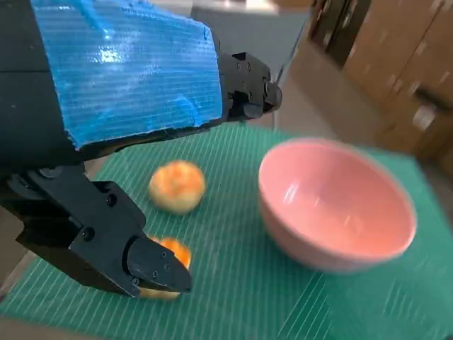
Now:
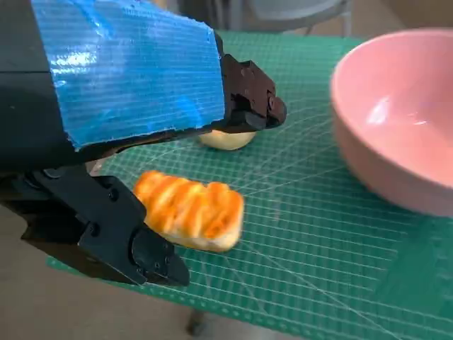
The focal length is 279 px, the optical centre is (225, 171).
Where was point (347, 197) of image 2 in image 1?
[266, 255]
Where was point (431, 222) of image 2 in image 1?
[322, 275]
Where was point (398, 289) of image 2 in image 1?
[299, 324]
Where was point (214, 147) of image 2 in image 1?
[166, 211]
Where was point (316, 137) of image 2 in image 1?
[246, 208]
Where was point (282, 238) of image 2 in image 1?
[217, 287]
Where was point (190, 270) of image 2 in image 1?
[142, 314]
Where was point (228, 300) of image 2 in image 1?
[173, 338]
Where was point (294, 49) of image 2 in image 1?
[232, 137]
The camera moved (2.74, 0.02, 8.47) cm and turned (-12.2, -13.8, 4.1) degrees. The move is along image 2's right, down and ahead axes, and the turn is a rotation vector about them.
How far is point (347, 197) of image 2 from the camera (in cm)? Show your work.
Same point in image 1: (266, 255)
Lens distortion: small
With the camera's turn undone = (266, 255) rotated by (12.2, 13.8, -4.1) degrees = (340, 191)
Disparity in x = 340 - 347 = -7 px, too small to triangulate
Depth ≈ 28.0 cm
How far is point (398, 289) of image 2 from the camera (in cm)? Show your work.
Same point in image 1: (299, 324)
Lens distortion: small
With the camera's turn undone = (299, 324) rotated by (12.2, 13.8, -4.1) degrees = (376, 257)
Disparity in y = 257 - 289 = -32 px
Pixels from centre = 257 - 171 = 86 px
Depth = (focal length · move down - pixels from centre · move ahead) / disparity = (279 · 0.02 - 86 · 8.47) / (-32) = (5.58 - 728.42) / (-32) = -722.84 / (-32) = 22.6 cm
